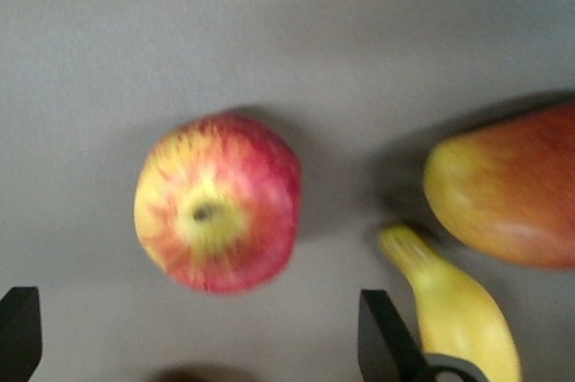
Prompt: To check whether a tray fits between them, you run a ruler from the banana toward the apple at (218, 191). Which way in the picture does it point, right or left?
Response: left

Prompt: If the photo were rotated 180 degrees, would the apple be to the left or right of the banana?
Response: right

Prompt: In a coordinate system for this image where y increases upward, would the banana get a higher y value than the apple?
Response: no

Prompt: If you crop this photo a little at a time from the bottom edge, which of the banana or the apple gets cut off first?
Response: the banana

